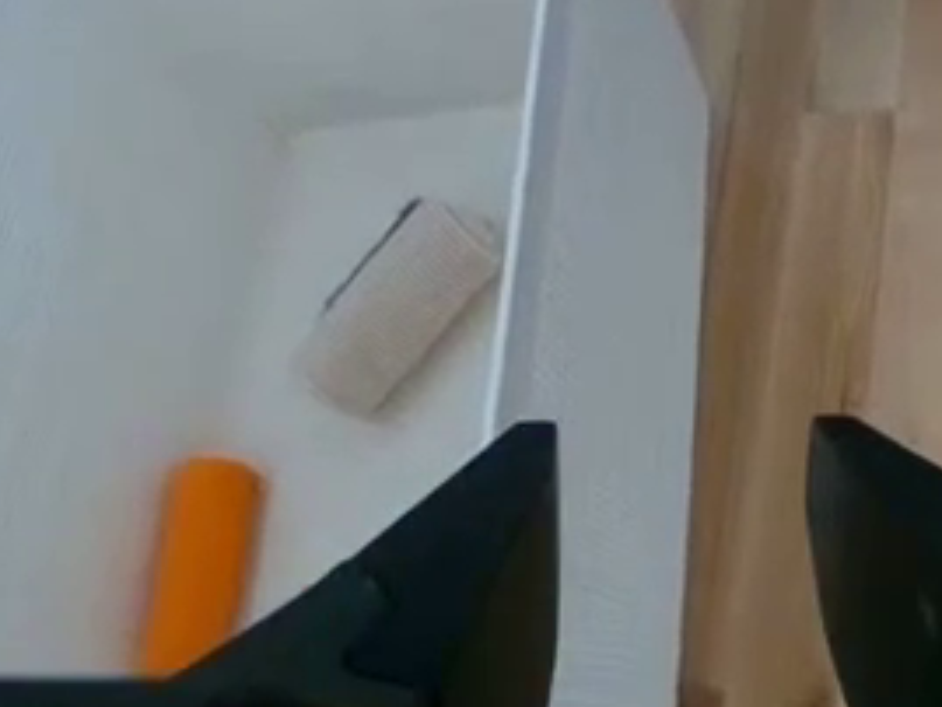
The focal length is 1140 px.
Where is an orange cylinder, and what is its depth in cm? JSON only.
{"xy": [211, 505], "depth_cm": 54.4}
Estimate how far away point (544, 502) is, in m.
0.094
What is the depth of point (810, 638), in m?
0.442
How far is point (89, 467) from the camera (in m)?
0.524
